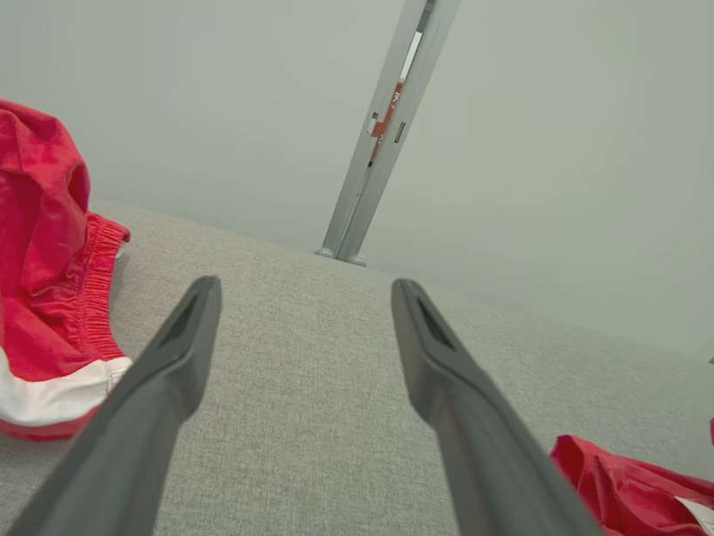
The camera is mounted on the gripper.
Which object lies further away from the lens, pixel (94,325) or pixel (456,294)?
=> Of the pair pixel (94,325) and pixel (456,294), the one farther out is pixel (456,294).
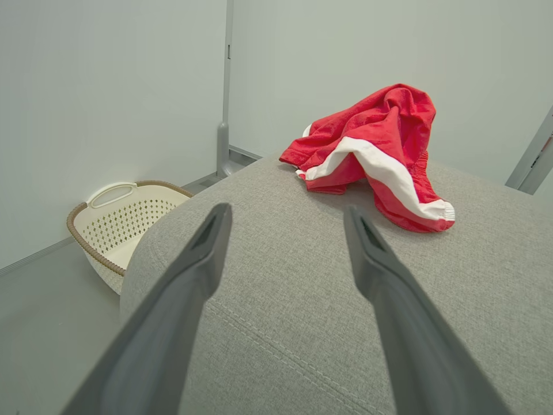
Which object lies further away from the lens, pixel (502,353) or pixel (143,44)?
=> Of the pair pixel (502,353) and pixel (143,44), the one farther out is pixel (143,44).
